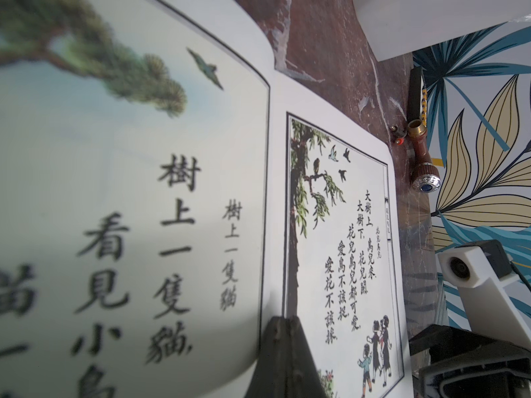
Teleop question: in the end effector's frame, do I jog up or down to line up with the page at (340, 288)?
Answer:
Down
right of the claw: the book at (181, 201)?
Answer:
No
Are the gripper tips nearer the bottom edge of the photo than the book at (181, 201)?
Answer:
Yes
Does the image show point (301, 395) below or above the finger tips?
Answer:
Below
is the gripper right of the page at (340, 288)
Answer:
No
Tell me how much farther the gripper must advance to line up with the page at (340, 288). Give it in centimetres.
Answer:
4.1 cm
